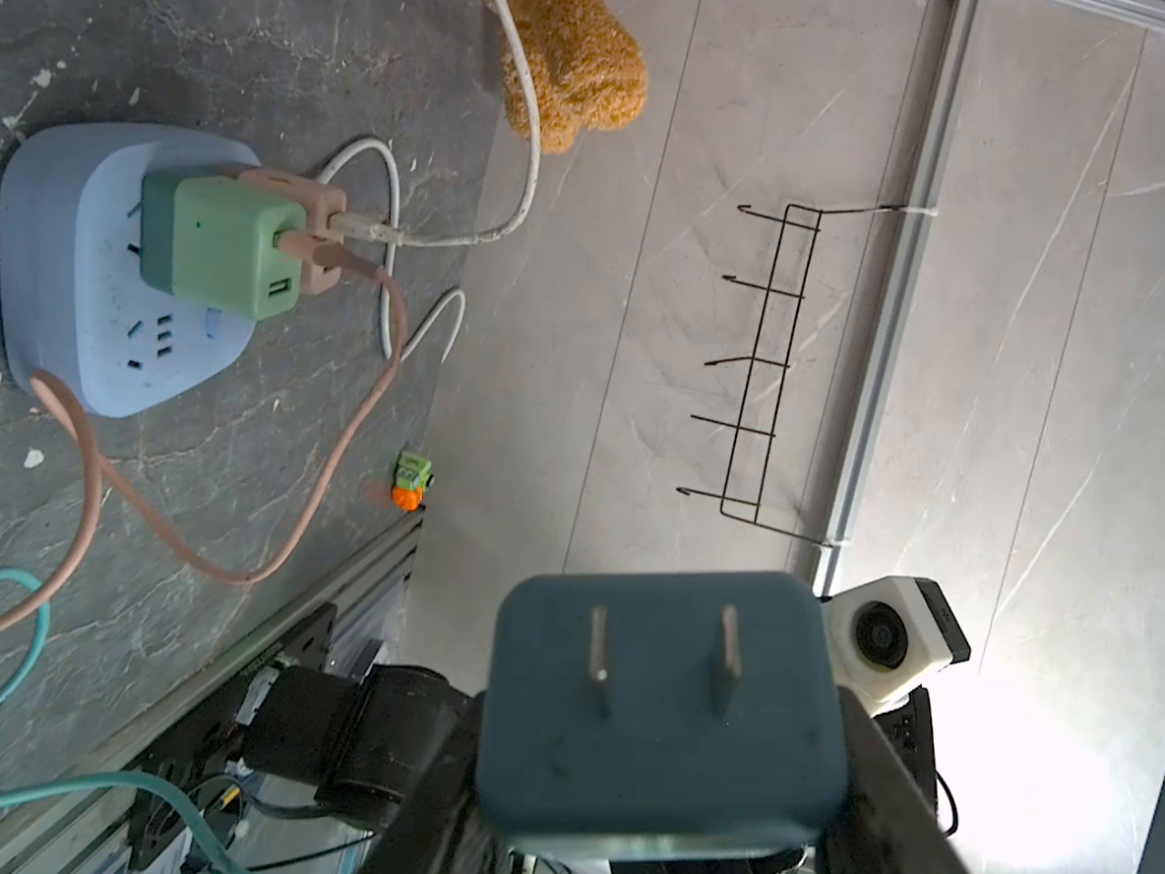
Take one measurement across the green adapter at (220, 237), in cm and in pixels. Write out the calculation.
Actual span ≈ 4.4 cm
Edges: (201, 303), (238, 180)
Apparent span = √((238 − 201)² + (303 − 180)²) = 128 px
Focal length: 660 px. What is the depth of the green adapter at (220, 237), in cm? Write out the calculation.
Depth = focal length × actual span ÷ apparent span = 660 × 4.4 ÷ 128 = 22.7 cm
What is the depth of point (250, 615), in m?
0.438
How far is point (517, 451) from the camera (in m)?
0.778
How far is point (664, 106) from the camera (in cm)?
76.1
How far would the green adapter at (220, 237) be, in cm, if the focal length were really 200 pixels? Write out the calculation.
Depth = focal length × actual span ÷ apparent span = 200 × 4.4 ÷ 128 = 6.9 cm
